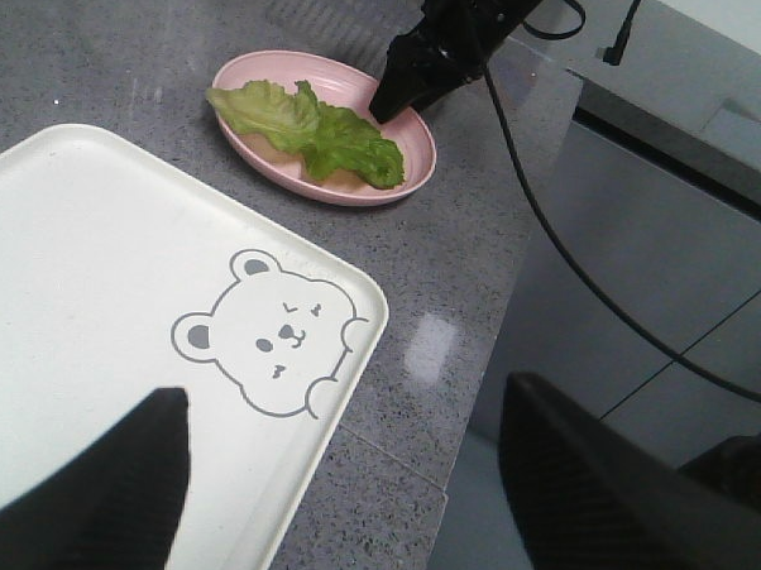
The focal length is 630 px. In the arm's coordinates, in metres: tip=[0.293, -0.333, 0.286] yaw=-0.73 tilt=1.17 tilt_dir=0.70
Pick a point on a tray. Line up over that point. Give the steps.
Tray: pixel (113, 281)
Where the gripper would land: below the picture
Offset right in the picture ≈ -0.069 m
Offset up in the picture ≈ 0.192 m
Picture right, in the arm's axes = (cos(yaw), sin(yaw)) = (cos(-0.73), sin(-0.73)) = (0.745, -0.667)
Picture up, in the arm's axes = (-sin(yaw), cos(yaw)) = (0.667, 0.745)
Move = offset right × picture right + offset up × picture up = -0.069 × (0.745, -0.667) + 0.192 × (0.667, 0.745) = (0.077, 0.189) m
Goal = tip + move = (0.293, -0.333) + (0.077, 0.189) = (0.370, -0.144) m
Distance to move = √(0.077² + 0.189²) = 0.204 m
Lined up before moving (within 0.02 m)? 0.204 ≥ 0.02, so no
